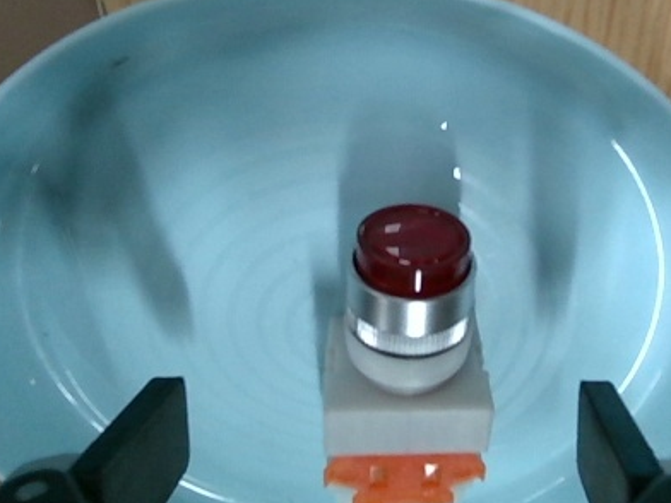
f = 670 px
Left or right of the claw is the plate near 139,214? Left
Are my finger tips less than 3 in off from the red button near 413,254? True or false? True
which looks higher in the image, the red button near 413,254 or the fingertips The red button near 413,254
